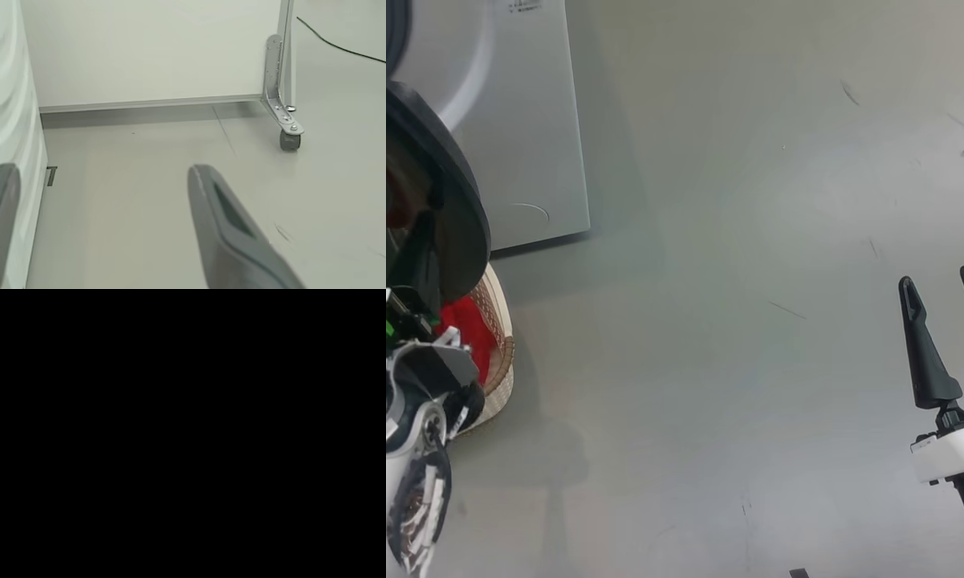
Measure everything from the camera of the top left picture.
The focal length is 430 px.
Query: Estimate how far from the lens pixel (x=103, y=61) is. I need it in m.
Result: 1.086
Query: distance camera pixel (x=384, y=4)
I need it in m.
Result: 2.417
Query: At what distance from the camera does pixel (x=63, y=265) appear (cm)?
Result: 75.0
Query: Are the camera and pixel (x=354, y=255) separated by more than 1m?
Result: No.
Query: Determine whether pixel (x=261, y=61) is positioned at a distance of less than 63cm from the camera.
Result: No.
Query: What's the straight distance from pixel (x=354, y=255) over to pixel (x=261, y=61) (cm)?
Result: 54.8
